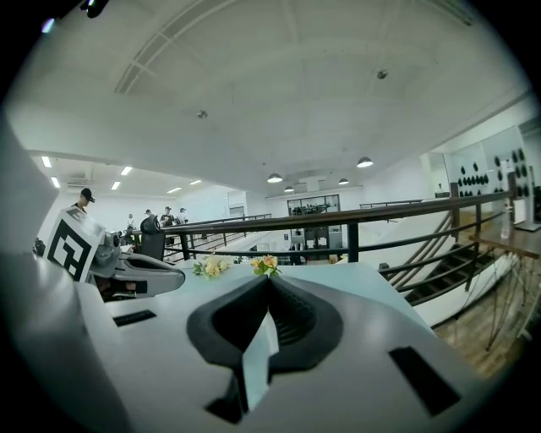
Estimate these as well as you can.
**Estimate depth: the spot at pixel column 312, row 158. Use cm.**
~466.8 cm

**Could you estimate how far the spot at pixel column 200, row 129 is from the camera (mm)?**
~2483 mm

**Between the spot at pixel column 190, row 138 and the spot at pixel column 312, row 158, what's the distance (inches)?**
~164.2 in

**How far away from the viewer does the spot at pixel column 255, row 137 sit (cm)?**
~337.4 cm

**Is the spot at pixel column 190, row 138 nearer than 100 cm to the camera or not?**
Nope

